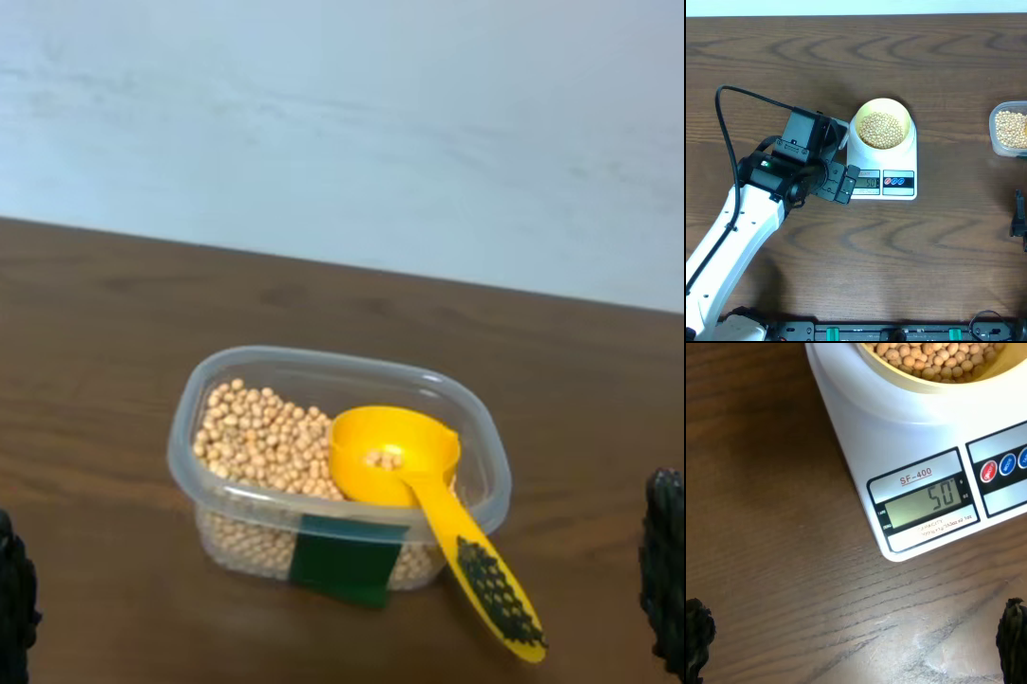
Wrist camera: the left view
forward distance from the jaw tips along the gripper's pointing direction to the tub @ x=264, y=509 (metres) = 0.129
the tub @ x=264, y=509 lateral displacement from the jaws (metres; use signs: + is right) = -0.021
